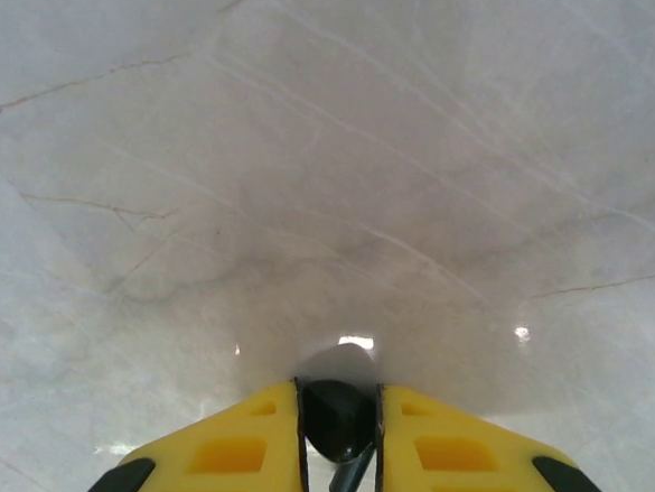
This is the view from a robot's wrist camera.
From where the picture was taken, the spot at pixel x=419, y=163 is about 7 centimeters away.
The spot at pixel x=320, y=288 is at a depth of 8 centimeters.
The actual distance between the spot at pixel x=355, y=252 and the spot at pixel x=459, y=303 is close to 2 centimeters.
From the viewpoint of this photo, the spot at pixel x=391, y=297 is 8 centimeters away.
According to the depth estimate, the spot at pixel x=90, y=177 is 8 centimeters from the camera.
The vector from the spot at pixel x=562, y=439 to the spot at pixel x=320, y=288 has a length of 6 centimeters.
